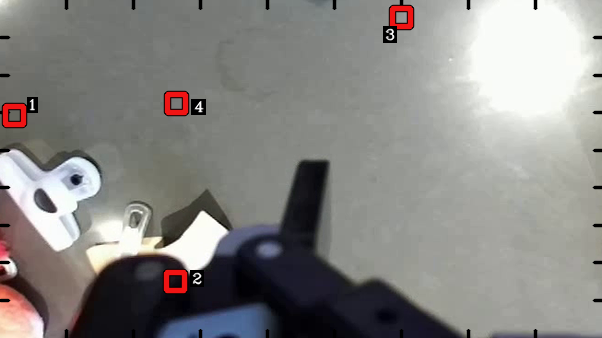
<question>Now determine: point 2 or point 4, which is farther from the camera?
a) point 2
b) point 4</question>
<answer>b)</answer>
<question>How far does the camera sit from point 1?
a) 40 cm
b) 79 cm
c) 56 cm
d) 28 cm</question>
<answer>c)</answer>
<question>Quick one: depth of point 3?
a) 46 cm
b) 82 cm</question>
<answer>a)</answer>
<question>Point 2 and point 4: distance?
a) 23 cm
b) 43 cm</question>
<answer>b)</answer>
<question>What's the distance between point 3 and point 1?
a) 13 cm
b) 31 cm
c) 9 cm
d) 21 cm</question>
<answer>b)</answer>
